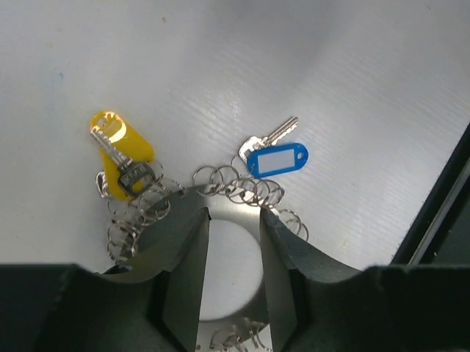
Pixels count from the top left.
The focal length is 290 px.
Looking at this picture, how long is the blue-tagged key? No need to be exact. Don't use digits.
Forty-eight millimetres
Estimate how far the yellow tag near column 123, row 136 lies from the blue-tagged key near column 280, row 159 in the physical scene. No need to be exact. Don't use digits.
One hundred fourteen millimetres
Width of the blue-tagged key please. No need to be exact. Don't use digits.
Twenty millimetres
